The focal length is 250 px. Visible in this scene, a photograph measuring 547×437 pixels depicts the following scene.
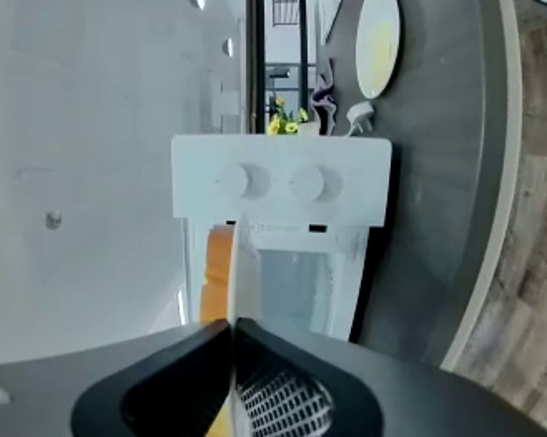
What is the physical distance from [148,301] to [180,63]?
4795mm

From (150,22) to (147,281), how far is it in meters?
4.537

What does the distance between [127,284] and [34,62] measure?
112.56 inches

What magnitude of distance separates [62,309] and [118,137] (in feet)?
8.511

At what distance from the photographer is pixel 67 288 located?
2.272 m

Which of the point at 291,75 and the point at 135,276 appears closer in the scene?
the point at 135,276

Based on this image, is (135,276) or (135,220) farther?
(135,220)

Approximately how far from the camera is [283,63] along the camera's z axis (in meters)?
6.591

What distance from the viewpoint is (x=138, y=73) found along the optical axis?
138.80 inches

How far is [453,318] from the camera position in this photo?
0.570ft

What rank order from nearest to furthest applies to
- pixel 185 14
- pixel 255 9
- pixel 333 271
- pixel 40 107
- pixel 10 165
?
pixel 333 271, pixel 255 9, pixel 10 165, pixel 40 107, pixel 185 14

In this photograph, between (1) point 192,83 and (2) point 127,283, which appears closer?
(2) point 127,283

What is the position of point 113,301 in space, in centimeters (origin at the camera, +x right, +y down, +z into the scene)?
(-174.7, 96.1, 241.5)

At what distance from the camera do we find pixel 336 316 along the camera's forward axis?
1.146 feet

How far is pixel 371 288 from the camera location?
0.336 m

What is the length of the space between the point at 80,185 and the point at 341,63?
3.449 m

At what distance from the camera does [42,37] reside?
1724 millimetres

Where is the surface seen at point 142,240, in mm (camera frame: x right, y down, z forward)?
(-2053, 364, 3632)

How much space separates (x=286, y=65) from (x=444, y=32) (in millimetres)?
7741

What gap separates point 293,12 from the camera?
18.153 ft

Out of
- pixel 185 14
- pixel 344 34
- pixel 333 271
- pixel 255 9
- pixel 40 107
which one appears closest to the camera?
pixel 333 271

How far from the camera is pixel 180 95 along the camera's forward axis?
4802mm

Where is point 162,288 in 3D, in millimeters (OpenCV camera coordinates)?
(-1357, 885, 2883)
